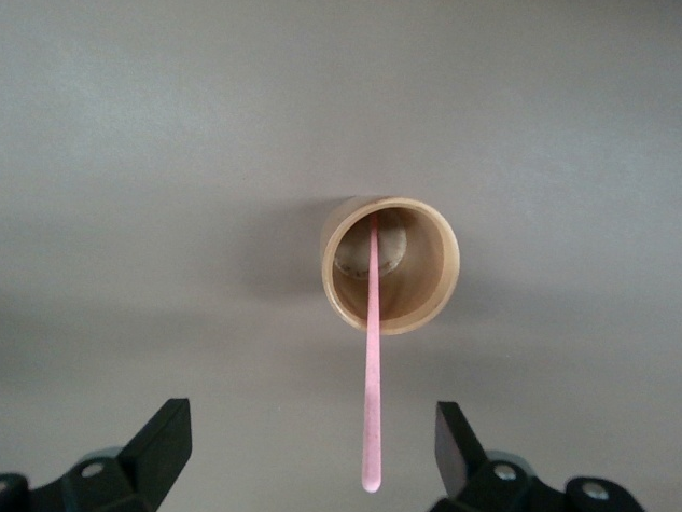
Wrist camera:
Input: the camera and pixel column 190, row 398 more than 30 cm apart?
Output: Yes.
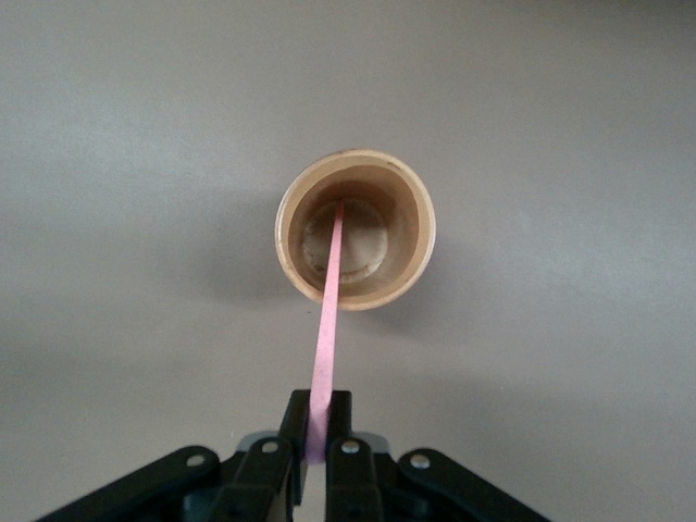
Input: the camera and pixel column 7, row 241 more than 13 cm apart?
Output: Yes.
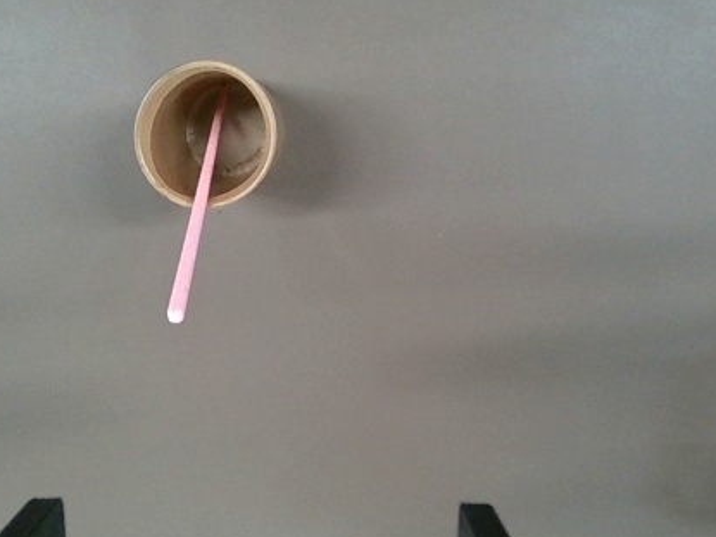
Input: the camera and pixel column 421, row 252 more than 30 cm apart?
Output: Yes.
